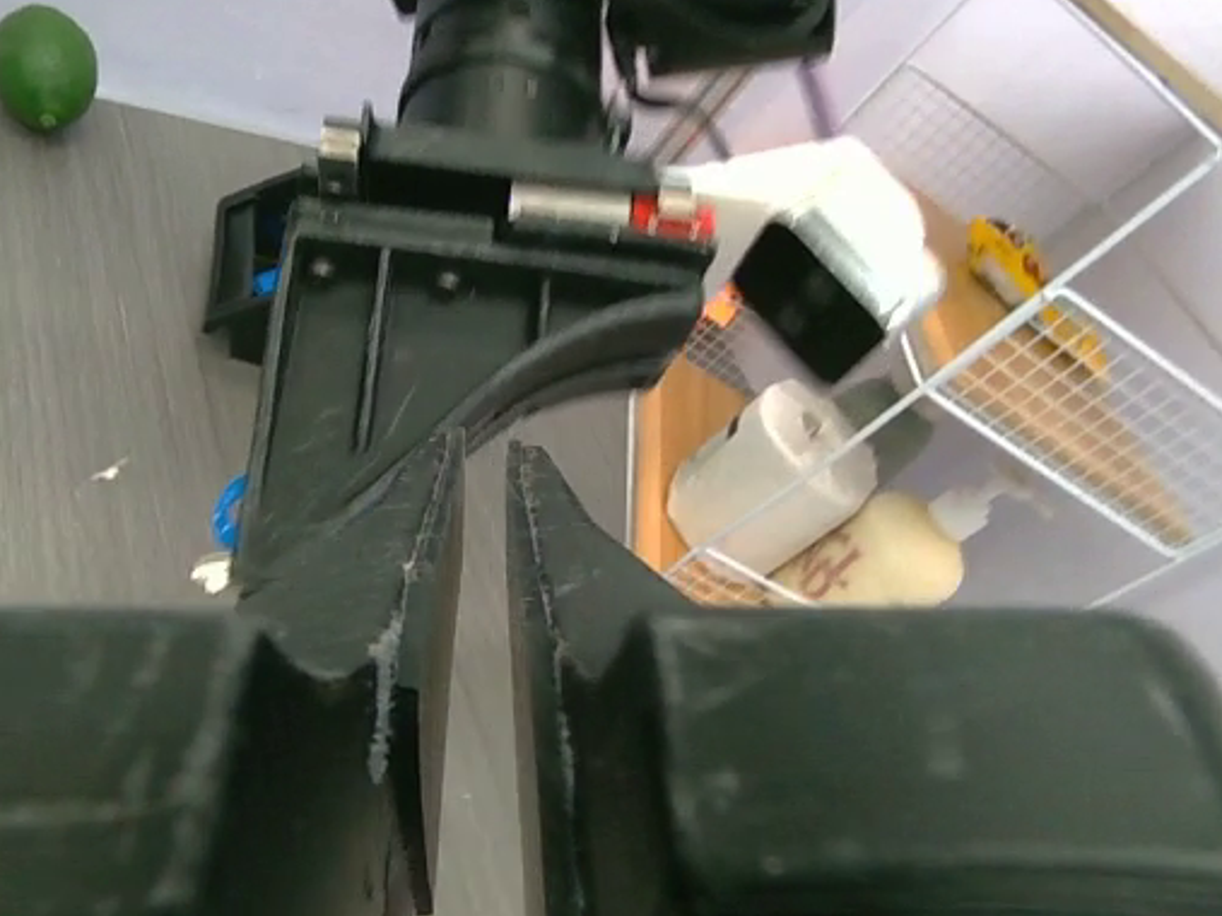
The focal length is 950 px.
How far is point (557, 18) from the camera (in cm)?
25.5
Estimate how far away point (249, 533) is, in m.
0.202
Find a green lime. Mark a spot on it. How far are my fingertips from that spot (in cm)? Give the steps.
Where the fingertips would meet: pixel (479, 462), depth: about 14.9 cm
Green lime: pixel (42, 49), depth: about 58.0 cm
Ahead = object depth - fingertip depth = 58.0 - 14.9 = 43.1 cm
Right of the fingertips: about -27.9 cm
Down from the fingertips: about -20.3 cm
Total distance = sqrt(ahead^2 + right^2 + down^2) = sqrt(43.1^2 + (-27.9)^2 + (-20.3)^2) = 55.2 cm
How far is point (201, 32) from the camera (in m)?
0.741
